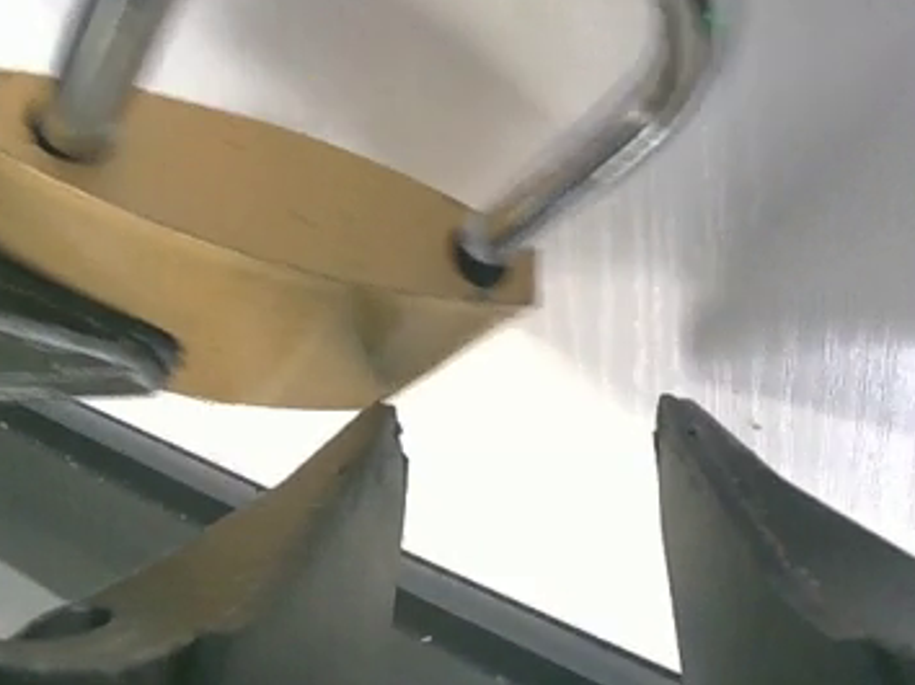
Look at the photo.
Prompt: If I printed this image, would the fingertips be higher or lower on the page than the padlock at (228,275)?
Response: Lower.

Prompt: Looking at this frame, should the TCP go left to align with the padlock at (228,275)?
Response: Yes.

